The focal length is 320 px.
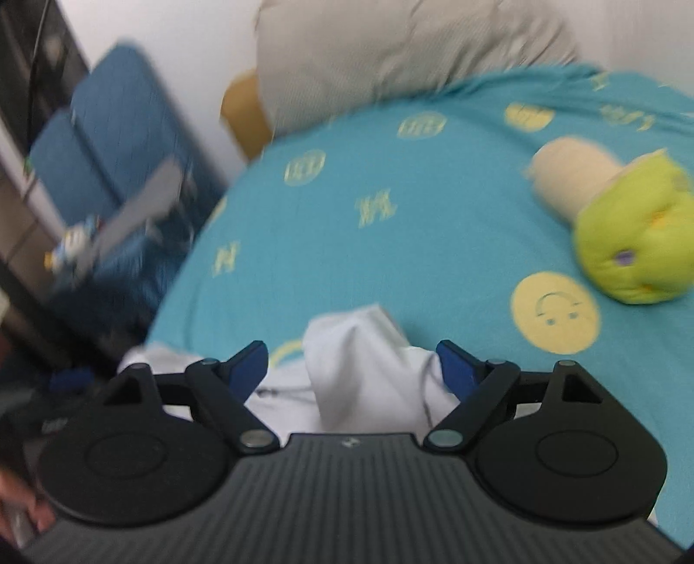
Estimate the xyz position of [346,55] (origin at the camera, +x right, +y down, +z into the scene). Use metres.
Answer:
(-0.014, -0.415, 0.531)

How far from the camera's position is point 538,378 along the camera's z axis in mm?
80

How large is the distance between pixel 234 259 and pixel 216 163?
0.716m

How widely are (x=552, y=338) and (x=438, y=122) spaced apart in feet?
1.274

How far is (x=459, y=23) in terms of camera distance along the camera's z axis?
0.447 meters

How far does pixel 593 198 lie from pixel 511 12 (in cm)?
51.3

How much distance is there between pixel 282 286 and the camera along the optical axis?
12.26 inches

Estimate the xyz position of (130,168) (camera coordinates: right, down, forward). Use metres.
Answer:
(-0.760, -0.341, 0.868)

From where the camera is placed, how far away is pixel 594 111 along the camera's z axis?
35.2 centimetres

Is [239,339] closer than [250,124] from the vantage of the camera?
Yes

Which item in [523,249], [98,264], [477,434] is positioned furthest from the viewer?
[98,264]

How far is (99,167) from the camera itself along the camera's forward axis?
2.869 feet

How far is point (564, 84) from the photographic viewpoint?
0.410 meters

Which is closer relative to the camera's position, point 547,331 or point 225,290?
point 547,331

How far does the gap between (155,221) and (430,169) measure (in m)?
0.609

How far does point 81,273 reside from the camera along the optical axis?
2.032ft

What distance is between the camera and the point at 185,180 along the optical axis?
74.8 centimetres

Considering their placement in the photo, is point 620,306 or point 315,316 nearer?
point 620,306

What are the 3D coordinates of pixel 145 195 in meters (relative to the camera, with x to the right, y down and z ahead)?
(-0.567, -0.201, 0.729)

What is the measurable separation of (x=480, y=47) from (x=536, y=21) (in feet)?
0.491

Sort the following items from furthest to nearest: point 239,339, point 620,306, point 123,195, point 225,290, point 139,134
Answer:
point 123,195
point 139,134
point 225,290
point 239,339
point 620,306

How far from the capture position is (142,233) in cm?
61.0

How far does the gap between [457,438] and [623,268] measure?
0.190 m
